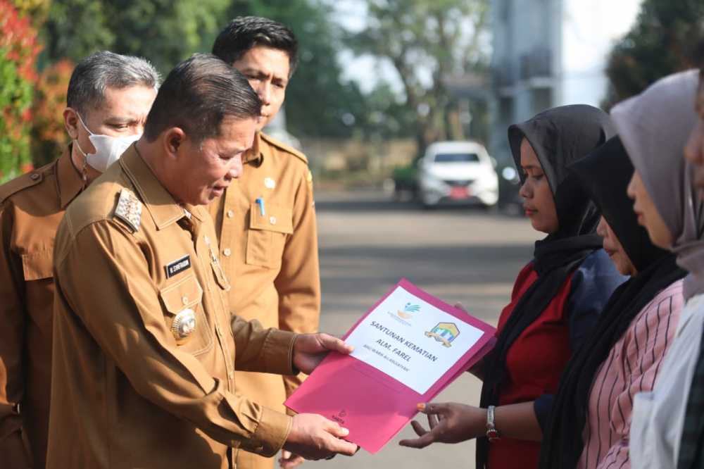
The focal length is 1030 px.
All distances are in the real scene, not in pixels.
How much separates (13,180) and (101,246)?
968 mm

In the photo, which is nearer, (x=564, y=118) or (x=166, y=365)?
(x=166, y=365)

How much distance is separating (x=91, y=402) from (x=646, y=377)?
4.62ft

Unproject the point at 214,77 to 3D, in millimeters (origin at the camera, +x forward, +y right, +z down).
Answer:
(2732, -366, -417)

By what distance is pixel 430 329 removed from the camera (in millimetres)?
3285

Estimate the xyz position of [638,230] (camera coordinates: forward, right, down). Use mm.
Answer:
(2668, 745, -10)

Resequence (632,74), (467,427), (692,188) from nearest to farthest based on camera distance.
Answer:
(692,188), (467,427), (632,74)

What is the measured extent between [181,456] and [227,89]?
100 centimetres

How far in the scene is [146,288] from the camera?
8.68 feet

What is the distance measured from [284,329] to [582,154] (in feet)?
4.46

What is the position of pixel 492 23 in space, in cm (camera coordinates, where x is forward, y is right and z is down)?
(4753, 650, -975)

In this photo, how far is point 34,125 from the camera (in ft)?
32.4

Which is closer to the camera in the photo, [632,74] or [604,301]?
[604,301]

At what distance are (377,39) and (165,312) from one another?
6025 centimetres

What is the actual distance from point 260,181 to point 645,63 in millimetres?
15279

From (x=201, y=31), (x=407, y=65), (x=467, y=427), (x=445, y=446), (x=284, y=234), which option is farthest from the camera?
(x=407, y=65)

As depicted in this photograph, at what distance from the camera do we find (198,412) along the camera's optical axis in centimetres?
268

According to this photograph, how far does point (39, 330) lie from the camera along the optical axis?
3264mm

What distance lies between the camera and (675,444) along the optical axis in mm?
2061

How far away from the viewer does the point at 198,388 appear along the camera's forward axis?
2.68 m

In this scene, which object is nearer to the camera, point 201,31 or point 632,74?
point 632,74

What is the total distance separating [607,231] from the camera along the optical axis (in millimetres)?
2811

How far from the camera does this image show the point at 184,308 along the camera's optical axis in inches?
108
